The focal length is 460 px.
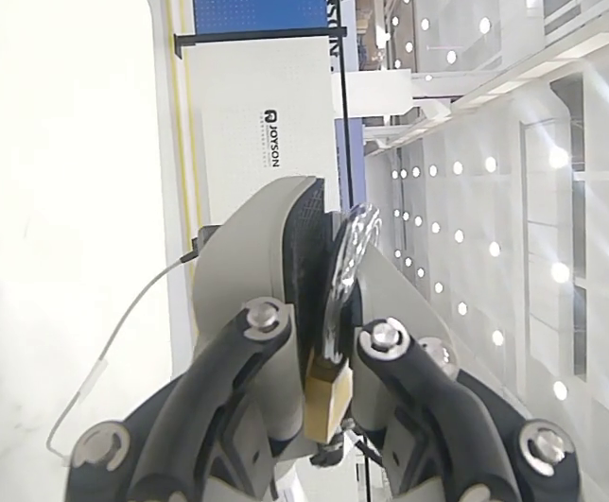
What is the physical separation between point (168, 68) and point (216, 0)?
57.9 centimetres

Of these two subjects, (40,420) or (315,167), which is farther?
(315,167)

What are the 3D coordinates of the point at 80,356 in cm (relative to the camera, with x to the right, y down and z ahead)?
(-21.7, 10.3, 45.5)

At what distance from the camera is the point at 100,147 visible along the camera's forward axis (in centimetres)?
50.4

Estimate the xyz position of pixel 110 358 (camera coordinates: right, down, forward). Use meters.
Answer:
(-0.216, 0.120, 0.520)

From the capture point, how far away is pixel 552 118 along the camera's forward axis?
6165mm

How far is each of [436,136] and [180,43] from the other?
6.336 m

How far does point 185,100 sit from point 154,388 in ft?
9.194

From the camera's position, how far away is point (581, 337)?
6330mm

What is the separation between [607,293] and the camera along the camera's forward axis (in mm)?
5596

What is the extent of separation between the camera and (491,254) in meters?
7.734

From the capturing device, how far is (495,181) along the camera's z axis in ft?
24.127

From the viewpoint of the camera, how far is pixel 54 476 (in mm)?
408

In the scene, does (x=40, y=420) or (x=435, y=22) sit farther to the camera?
(x=435, y=22)

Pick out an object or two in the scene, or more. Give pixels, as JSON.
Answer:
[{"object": "steel shackle", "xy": [352, 240]}]

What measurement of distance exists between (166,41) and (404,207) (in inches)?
255.26

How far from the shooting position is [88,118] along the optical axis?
1.558 feet

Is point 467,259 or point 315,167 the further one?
point 467,259
